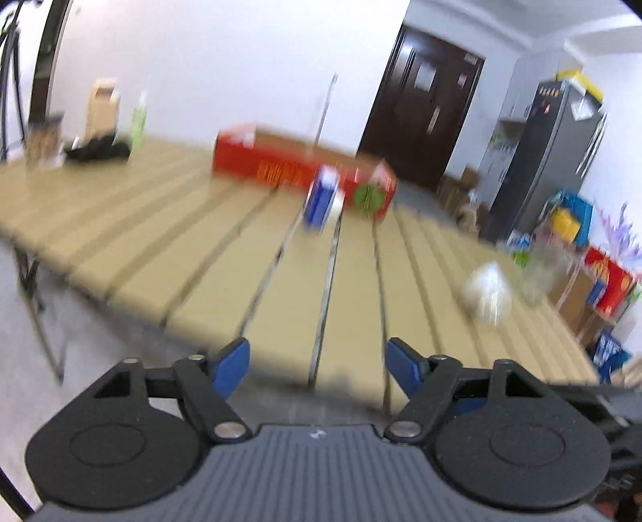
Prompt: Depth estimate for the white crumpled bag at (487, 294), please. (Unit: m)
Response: ~0.323 metres

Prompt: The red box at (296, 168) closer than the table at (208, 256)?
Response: no

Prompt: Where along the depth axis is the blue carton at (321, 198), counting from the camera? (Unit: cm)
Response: ~40.8 centimetres

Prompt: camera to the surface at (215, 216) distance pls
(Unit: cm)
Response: ~37.1 centimetres

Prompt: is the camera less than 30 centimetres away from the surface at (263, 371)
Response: yes

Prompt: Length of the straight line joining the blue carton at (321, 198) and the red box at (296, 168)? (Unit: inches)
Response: ~5.1 inches

